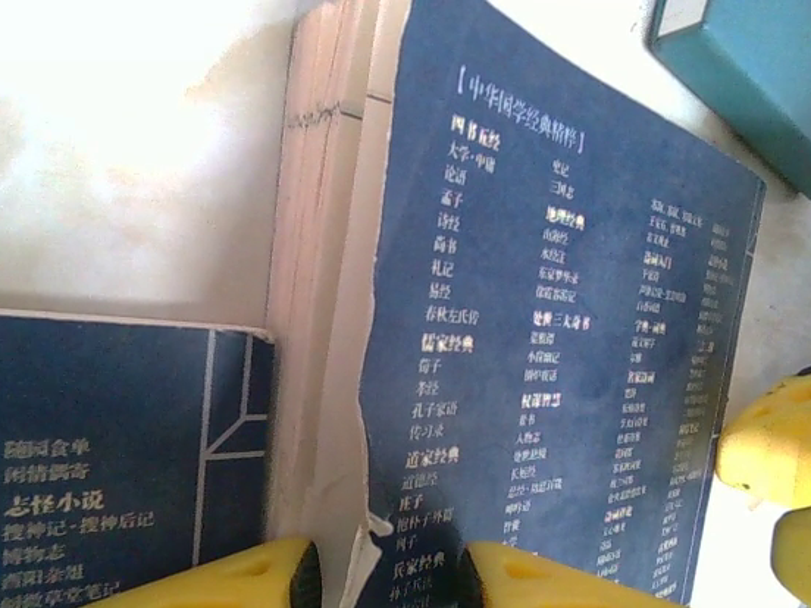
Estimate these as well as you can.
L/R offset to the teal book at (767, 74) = 9 centimetres right
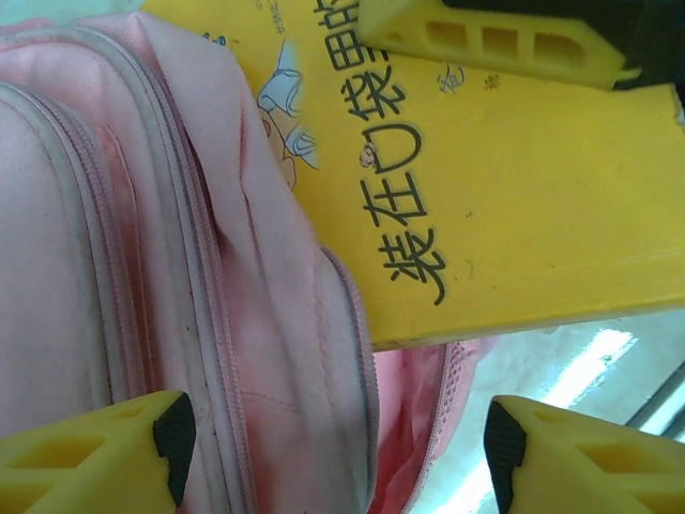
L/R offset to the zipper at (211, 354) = 3 centimetres left
